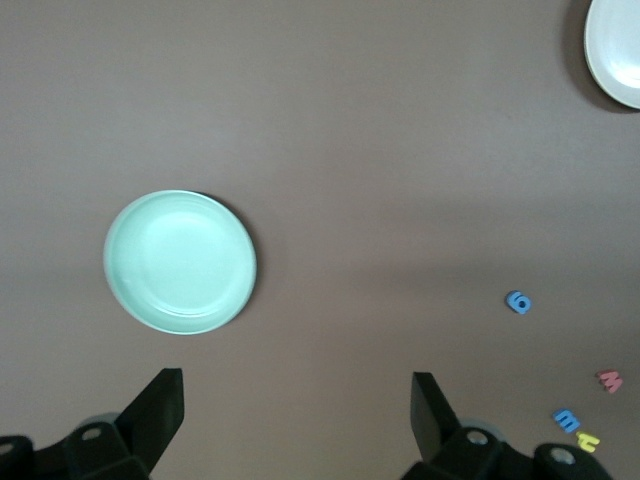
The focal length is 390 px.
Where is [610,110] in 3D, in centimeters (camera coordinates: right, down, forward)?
(38.4, -17.9, 51.3)

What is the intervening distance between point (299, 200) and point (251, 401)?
310 millimetres

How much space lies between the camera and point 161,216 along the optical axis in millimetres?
524

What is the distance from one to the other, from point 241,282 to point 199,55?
0.302 m

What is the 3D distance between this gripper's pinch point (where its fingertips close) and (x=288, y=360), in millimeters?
423

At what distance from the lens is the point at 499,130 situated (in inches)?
20.31

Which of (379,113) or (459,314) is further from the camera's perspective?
(459,314)

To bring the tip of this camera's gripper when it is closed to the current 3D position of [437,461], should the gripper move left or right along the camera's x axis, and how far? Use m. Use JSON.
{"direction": "right", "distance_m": 0.039}

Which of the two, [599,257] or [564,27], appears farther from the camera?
[599,257]

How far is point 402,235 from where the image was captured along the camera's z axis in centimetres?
53.9

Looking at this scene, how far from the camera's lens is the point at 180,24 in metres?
0.488

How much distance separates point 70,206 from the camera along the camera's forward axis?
0.528m

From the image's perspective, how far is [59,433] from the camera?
1.931 ft

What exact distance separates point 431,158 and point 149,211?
1.264 ft

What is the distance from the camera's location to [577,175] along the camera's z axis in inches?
20.80

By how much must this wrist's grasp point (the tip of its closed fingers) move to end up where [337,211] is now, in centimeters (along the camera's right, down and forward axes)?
(3.0, -10.7, 36.8)

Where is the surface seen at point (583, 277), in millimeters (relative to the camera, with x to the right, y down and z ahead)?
(376, 48, 554)

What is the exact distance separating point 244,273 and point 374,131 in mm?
259

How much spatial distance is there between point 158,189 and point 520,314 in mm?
543

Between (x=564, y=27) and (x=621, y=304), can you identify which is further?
(x=621, y=304)

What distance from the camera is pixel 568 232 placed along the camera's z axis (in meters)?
0.542

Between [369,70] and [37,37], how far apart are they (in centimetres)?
42.5

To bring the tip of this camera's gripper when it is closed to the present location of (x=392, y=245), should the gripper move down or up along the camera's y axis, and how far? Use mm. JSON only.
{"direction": "up", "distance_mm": 61}

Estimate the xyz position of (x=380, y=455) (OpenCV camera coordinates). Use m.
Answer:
(0.089, 0.329, 0.600)

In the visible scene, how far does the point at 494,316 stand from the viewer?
1.846 feet
